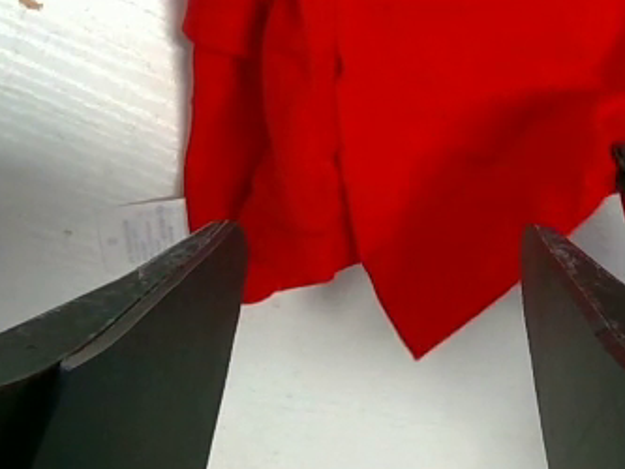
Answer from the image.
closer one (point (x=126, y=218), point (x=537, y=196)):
point (x=126, y=218)
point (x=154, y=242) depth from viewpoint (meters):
0.283
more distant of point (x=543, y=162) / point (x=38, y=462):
point (x=543, y=162)
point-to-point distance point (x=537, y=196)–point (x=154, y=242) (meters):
0.165
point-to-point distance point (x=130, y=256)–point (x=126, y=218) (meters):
0.015
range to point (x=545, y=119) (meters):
0.309
